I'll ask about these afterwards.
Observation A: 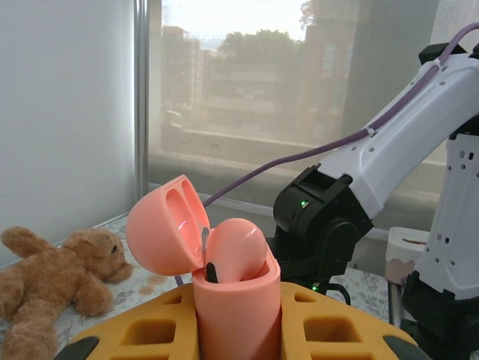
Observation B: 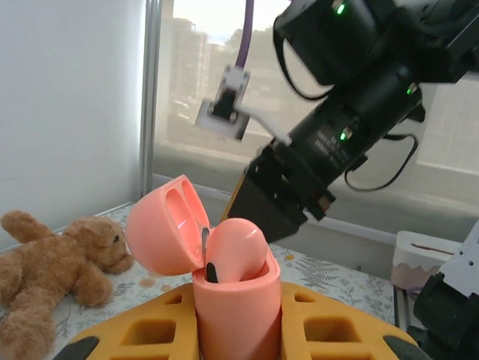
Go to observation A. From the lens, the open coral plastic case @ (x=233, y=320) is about 7 cm away.
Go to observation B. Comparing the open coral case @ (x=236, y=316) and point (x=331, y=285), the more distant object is point (x=331, y=285).
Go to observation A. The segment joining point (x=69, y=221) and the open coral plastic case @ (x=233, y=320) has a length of 87 cm.
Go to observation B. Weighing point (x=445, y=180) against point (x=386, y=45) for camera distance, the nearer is point (x=386, y=45).
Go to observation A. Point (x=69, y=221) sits 81 cm from the camera.
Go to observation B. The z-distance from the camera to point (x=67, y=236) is 53 cm.
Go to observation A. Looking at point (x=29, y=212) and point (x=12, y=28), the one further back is point (x=29, y=212).
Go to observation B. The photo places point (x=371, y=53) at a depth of 22 cm.
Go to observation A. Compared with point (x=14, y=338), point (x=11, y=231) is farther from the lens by 12 cm.
